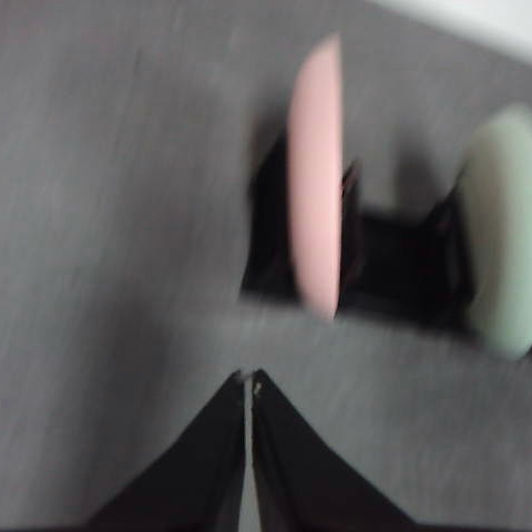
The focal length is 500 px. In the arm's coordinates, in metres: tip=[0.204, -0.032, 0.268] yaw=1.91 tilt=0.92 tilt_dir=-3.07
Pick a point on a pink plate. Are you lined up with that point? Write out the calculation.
Pink plate: pixel (317, 178)
Going straight down, the gripper lands at: (127, 492)
Error right in the image ≈ 0.069 m
Error up in the image ≈ 0.147 m
Image right, in the arm's axes = (cos(yaw), sin(yaw)) = (cos(1.91), sin(1.91)) = (-0.333, 0.943)
Image up, in the arm's axes = (-sin(yaw), cos(yaw)) = (-0.943, -0.333)
Move = error right * image right + error up * image up = 0.069 * (-0.333, 0.943) + 0.147 * (-0.943, -0.333) = (-0.162, 0.016) m
Goal = tip + move = (0.204, -0.032) + (-0.162, 0.016) = (0.042, -0.016) m
Length of the move = sqrt((-0.162)^2 + 0.016^2) = 0.163 m
Lined up (within 0.02 m)? 0.163 >= 0.02, so no
